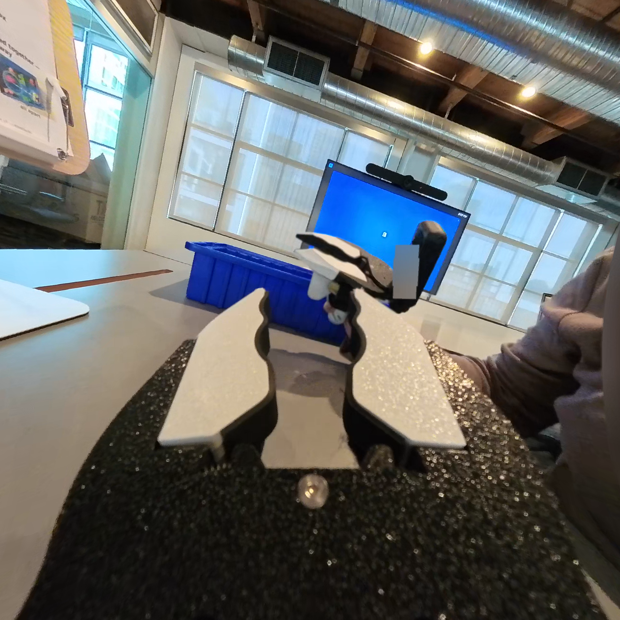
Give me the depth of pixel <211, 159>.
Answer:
around 3.91 m
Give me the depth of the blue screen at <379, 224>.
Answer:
around 2.85 m
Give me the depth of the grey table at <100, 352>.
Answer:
around 0.25 m
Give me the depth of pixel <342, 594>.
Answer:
around 0.04 m
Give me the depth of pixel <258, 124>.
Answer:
around 3.85 m
